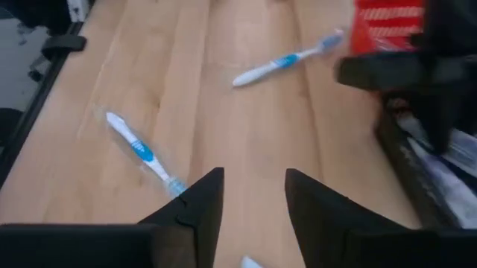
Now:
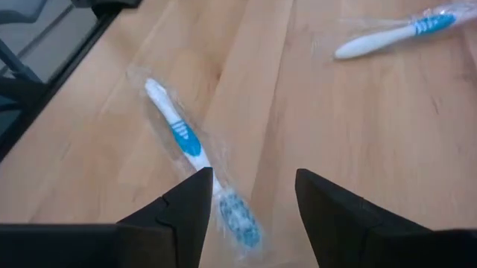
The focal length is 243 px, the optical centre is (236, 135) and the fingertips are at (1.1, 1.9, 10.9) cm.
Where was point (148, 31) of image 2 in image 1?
[98, 72]
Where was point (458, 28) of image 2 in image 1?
[302, 62]
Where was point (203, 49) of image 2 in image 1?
[144, 86]
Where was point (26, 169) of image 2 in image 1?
[26, 187]
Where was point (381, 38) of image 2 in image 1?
[258, 71]
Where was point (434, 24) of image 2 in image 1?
[287, 61]
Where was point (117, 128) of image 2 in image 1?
[92, 151]
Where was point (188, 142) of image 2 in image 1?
[144, 153]
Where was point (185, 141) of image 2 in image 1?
[142, 152]
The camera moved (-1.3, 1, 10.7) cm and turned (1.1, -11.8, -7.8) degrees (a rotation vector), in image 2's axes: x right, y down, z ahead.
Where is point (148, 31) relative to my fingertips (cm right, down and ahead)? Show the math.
Same point in image 1: (98, 72)
Lens distortion: small
With the camera's turn undone = (98, 72) rotated by (-1.1, 11.8, 7.8) degrees = (167, 69)
Disparity in y = 69 - 31 = 38 px
Pixels from centre = 69 - 135 = -66 px
Depth = (focal length × move down - pixels from centre × move ahead) / disparity = (243 × 1 - (-66) × 10.7) / 38 = (243 - (-706.2)) / 38 = 949.2 / 38 = 25.0 cm
Right of the camera = (x - centre x) × depth / focal length = (148 - 236) × 25.0 / 243 = -9.1 cm
Down from the camera = (y - centre y) × depth / focal length = (31 - 135) × 25.0 / 243 = -10.7 cm
From the fingertips = (right, down, depth) - fingertips = (-9.1, -10.7, 25.0) - (1.1, 1.9, 10.9) = (-10.2, -12.6, 14.1) cm
If I closed now, would that point be between the fingertips? no
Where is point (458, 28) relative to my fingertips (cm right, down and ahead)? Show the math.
Same point in image 1: (302, 62)
Lens distortion: small
With the camera's turn undone = (302, 62) rotated by (-1.1, 11.8, 7.8) degrees = (369, 75)
Disparity in x = 369 - 458 = -89 px
Pixels from centre = 369 - 236 = 133 px
Depth = (focal length × move right - pixels from centre × move ahead) / disparity = (243 × (-1.3) - 133 × 10.7) / (-89) = (-315.9 - 1423.1) / (-89) = -1739 / (-89) = 19.5 cm
Right of the camera ≈ 18.0 cm
Down from the camera ≈ -8.7 cm
From the fingertips = (right, down, depth) - fingertips = (18.0, -8.7, 19.5) - (1.1, 1.9, 10.9) = (16.9, -10.6, 8.6) cm
If I closed now, would that point be between the fingertips? no
